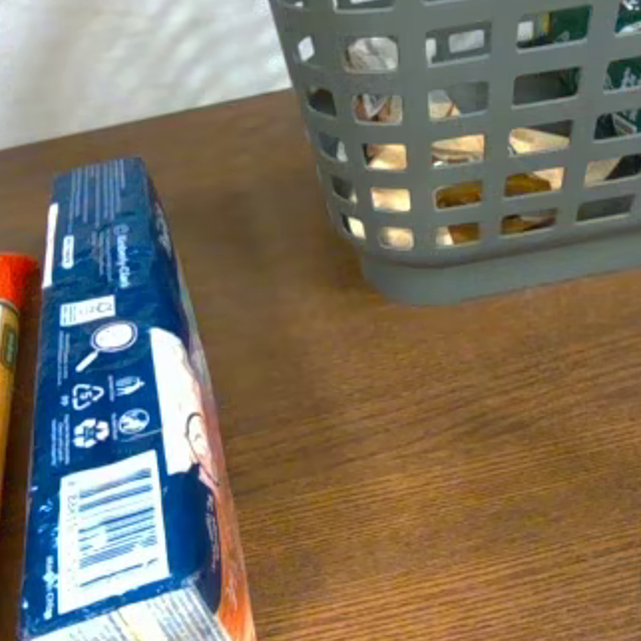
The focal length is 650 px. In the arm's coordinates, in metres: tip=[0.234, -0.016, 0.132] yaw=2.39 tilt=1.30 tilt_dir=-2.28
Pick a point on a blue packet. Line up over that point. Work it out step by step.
Blue packet: at (126, 464)
Going straight down, the gripper lands: below the image
Gap right in the image ≈ -0.076 m
Gap up in the image ≈ 0.074 m
Image right, in the arm's axes = (cos(yaw), sin(yaw)) = (cos(2.39), sin(2.39)) = (-0.731, 0.683)
Image up, in the arm's axes = (-sin(yaw), cos(yaw)) = (-0.683, -0.731)
Move = gap right × image right + gap up × image up = -0.076 × (-0.731, 0.683) + 0.074 × (-0.683, -0.731) = (0.005, -0.106) m
Target = tip + move = (0.234, -0.016) + (0.005, -0.106) = (0.239, -0.122) m
Length of the move = √(0.005² + (-0.106)²) = 0.106 m
Already lined up (within 0.02 m)? 0.106 ≥ 0.02, so no
